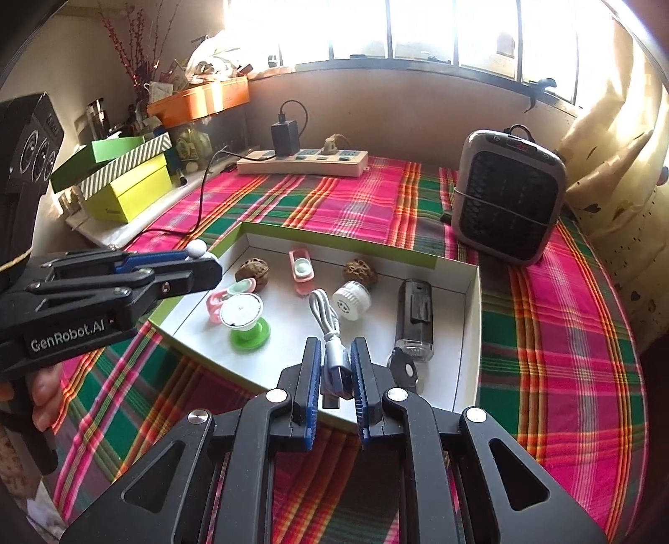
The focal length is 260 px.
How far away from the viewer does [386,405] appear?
0.246ft

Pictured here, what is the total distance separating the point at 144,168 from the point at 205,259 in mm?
464

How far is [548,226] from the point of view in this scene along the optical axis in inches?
7.12

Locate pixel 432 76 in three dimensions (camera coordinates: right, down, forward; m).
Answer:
(0.201, -0.410, 0.366)

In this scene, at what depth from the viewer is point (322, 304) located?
13.5 cm

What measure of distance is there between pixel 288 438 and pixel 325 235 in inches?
7.46

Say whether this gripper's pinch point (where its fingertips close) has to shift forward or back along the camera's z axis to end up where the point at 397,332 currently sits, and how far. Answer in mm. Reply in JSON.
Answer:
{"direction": "forward", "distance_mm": 53}

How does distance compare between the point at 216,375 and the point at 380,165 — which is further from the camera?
the point at 380,165

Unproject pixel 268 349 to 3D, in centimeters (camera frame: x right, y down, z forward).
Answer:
(-5.0, 5.3, 19.0)

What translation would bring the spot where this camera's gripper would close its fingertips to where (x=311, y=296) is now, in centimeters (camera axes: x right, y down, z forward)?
(-1.3, -2.8, 1.1)

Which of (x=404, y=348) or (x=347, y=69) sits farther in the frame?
(x=347, y=69)

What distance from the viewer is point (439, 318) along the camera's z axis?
0.198 meters

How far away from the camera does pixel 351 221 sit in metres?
0.306

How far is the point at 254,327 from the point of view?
18.9 centimetres

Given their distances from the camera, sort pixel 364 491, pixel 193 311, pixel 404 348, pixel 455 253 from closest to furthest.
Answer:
pixel 364 491
pixel 404 348
pixel 193 311
pixel 455 253

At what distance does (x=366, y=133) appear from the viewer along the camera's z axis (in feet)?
1.676

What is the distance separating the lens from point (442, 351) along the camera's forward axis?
17.7 centimetres

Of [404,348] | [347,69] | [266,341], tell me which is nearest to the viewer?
[404,348]

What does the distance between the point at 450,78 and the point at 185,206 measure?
0.565 meters

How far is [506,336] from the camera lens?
0.592 ft

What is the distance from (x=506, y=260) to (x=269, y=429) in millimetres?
275

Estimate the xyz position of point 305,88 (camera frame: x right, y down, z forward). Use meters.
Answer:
(-0.063, -0.458, 0.485)

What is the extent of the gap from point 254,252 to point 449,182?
34.1 centimetres

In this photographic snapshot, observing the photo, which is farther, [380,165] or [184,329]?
[380,165]

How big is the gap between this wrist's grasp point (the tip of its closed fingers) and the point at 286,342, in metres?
0.075

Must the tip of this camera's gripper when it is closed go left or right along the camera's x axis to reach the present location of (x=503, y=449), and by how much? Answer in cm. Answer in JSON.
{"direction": "right", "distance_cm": 4.7}

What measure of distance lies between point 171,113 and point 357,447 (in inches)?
27.90
